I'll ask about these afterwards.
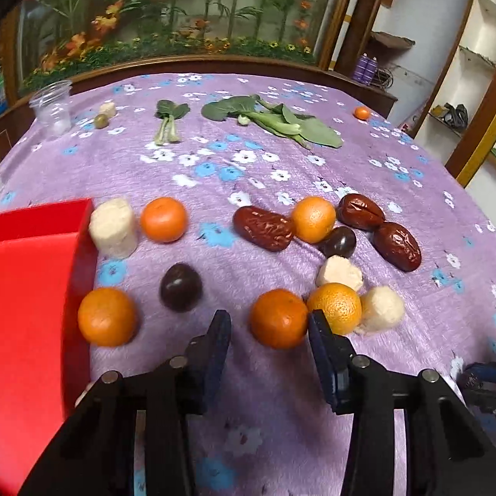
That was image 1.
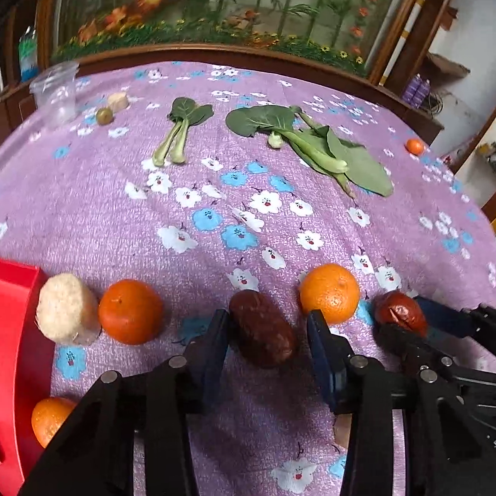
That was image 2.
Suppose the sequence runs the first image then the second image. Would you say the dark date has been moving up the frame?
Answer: no
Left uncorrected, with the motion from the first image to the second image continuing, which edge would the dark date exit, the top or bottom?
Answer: bottom
